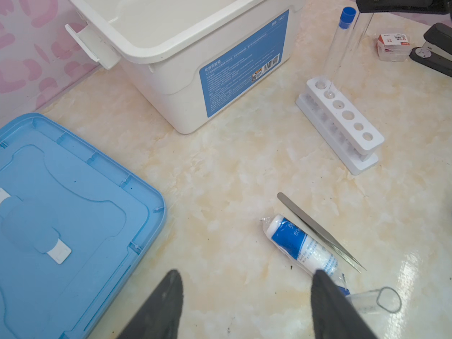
If an object sitting exactly at the photo's centre swapped places with the bottle at pixel (300, 244), which way would the bottle at pixel (300, 244) move, right or left? -> left
Suppose a half-photo thumbnail must include the bottle at pixel (300, 244). Which half, right or left, should it show? -> right
If the image centre were the origin and the x-axis pointed right, would the white rack at pixel (354, 121)'s x value be positive or negative? -> positive
